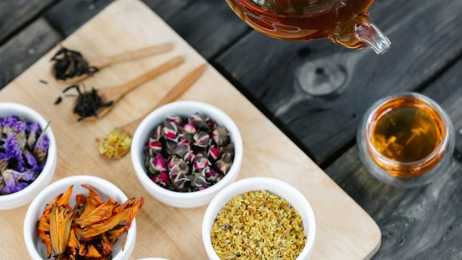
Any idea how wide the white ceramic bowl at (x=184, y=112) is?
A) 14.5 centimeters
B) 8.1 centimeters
B
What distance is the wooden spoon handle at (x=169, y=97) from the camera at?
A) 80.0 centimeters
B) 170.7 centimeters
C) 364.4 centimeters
A
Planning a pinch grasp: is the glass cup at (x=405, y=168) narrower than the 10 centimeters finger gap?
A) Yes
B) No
A
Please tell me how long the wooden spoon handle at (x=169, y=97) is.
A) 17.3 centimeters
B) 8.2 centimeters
B
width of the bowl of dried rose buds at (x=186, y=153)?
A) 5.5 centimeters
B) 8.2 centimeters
B
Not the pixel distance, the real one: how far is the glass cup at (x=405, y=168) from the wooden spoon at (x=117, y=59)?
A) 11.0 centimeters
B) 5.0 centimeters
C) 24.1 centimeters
C
